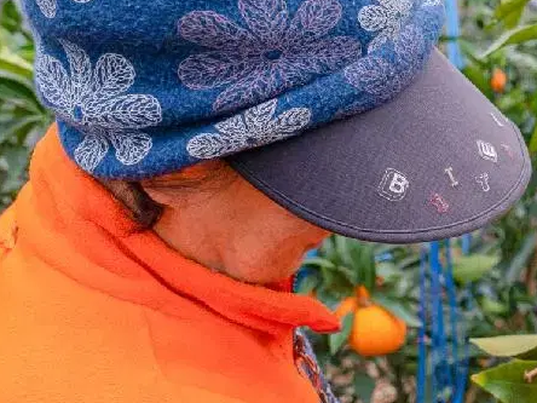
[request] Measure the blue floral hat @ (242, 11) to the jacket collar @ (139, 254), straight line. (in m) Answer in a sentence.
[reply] The distance of the blue floral hat @ (242, 11) from the jacket collar @ (139, 254) is about 0.173 m.
